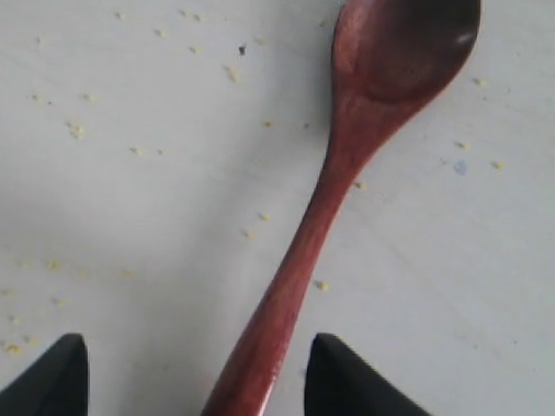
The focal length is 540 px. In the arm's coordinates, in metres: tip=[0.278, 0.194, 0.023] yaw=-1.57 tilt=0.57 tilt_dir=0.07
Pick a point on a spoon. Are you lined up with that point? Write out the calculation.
Spoon: at (403, 40)
Going straight down, the gripper lands at: (202, 366)
Gap right in the picture ≈ 0.059 m
Gap up in the picture ≈ 0.098 m
Picture right, in the arm's axes = (cos(yaw), sin(yaw)) = (cos(-1.57), sin(-1.57)) = (0.001, -1.000)
Picture up, in the arm's axes = (-sin(yaw), cos(yaw)) = (1.000, 0.001)
Move = gap right × picture right + gap up × picture up = 0.059 × (0.001, -1.000) + 0.098 × (1.000, 0.001) = (0.098, -0.059) m
Goal = tip + move = (0.278, 0.194) + (0.098, -0.059) = (0.376, 0.135) m
Distance to move = √(0.098² + (-0.059)²) = 0.114 m
Lined up (within 0.02 m)? 0.114 ≥ 0.02, so no
